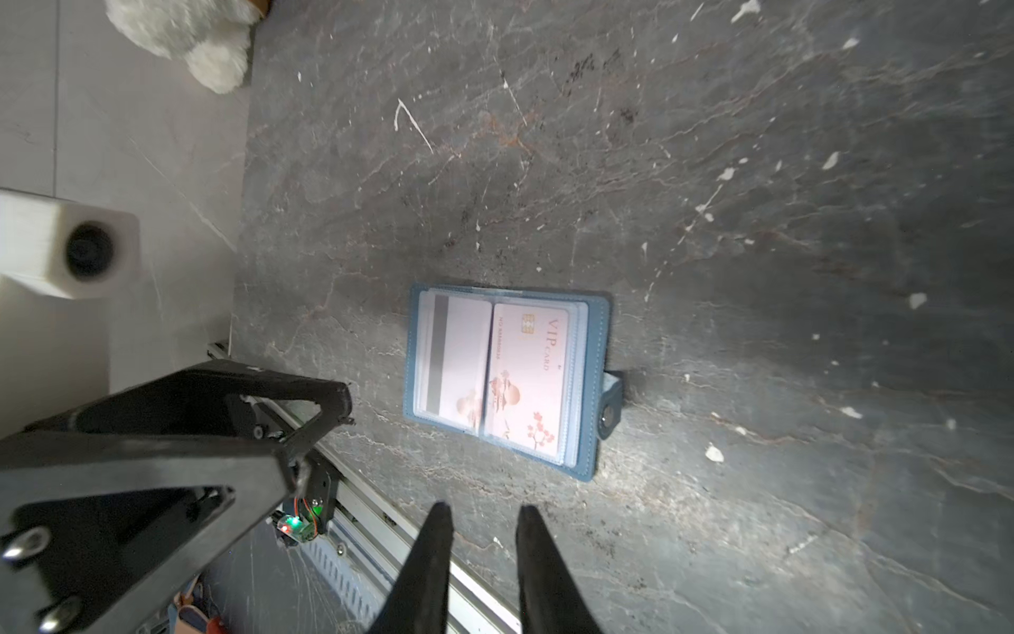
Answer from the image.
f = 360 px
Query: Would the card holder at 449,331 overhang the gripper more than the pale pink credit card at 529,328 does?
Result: yes
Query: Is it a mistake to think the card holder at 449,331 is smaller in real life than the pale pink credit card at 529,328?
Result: yes
